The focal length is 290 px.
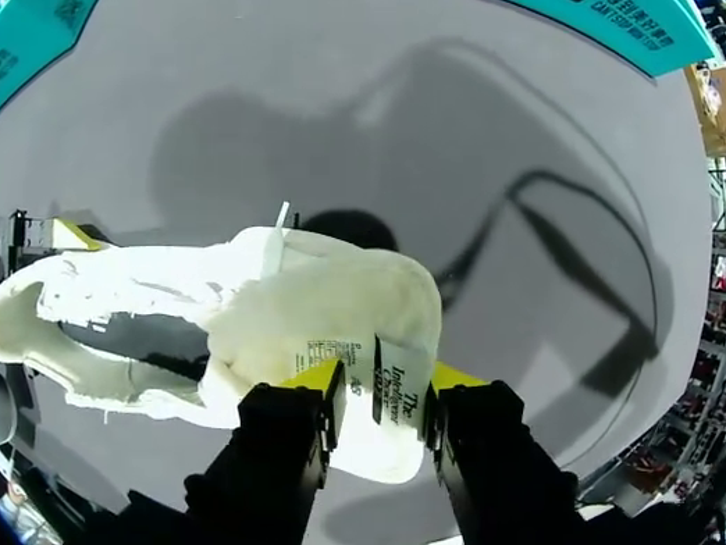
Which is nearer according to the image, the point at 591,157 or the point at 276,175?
the point at 276,175

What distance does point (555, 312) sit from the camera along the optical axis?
215mm

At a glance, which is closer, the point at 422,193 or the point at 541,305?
the point at 422,193

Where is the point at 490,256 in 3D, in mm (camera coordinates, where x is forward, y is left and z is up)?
(200, -92, 11)

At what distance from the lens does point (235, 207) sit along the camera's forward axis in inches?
6.95

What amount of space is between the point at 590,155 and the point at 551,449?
322 mm

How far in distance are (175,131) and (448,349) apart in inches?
10.08

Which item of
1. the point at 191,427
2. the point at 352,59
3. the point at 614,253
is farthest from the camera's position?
the point at 614,253

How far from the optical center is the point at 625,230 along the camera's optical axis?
215mm

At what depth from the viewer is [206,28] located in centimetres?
15.0

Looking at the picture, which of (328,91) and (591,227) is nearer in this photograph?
(328,91)

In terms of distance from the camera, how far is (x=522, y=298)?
208 millimetres

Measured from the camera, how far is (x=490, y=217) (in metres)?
0.196

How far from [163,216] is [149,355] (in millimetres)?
108

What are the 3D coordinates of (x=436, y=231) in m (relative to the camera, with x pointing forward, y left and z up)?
(0.193, -0.049, 0.027)

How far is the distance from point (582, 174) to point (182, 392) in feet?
1.156

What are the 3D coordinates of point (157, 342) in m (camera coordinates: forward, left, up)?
(0.180, 0.156, -0.055)

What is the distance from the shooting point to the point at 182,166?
0.551ft

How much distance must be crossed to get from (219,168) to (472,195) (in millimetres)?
175

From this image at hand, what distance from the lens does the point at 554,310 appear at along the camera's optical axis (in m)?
0.214

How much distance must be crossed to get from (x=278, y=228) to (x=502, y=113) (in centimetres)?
18.7

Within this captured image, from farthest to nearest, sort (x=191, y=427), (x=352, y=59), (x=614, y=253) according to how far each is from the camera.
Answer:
1. (x=614, y=253)
2. (x=191, y=427)
3. (x=352, y=59)

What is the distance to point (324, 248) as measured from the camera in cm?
17.7
